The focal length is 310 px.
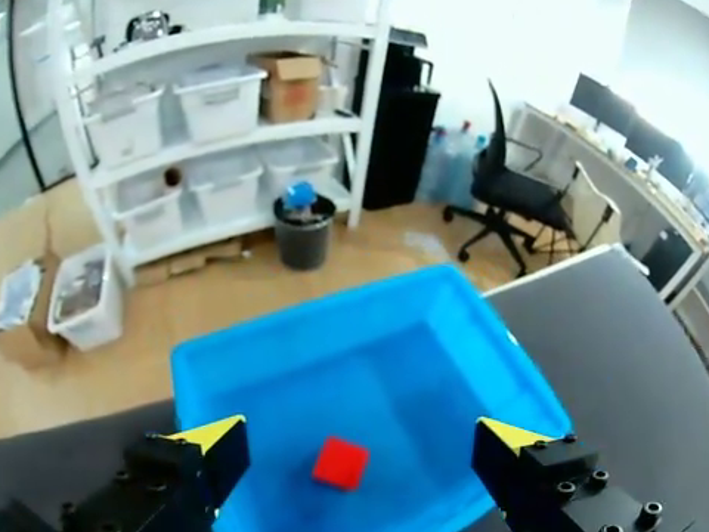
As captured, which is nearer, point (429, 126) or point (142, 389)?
point (142, 389)

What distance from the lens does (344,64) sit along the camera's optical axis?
131.8 cm

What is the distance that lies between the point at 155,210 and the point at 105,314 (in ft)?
1.455

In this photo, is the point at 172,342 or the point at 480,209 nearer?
the point at 172,342

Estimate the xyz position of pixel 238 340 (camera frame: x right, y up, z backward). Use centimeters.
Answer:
(-7.6, -4.7, -19.0)

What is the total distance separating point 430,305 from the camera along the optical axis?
10.71 inches

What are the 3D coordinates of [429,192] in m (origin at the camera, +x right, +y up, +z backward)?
(0.441, 0.445, -1.800)

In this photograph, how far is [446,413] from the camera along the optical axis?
0.231m

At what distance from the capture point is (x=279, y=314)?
0.201m

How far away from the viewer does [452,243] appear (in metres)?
1.612

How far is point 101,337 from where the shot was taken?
3.064ft

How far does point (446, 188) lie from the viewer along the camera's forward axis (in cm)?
177.1

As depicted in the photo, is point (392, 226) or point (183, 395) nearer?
point (183, 395)

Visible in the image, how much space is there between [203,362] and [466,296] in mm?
204

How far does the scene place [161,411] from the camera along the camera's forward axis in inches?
7.97

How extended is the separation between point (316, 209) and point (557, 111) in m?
2.292

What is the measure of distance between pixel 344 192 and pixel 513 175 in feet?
2.588
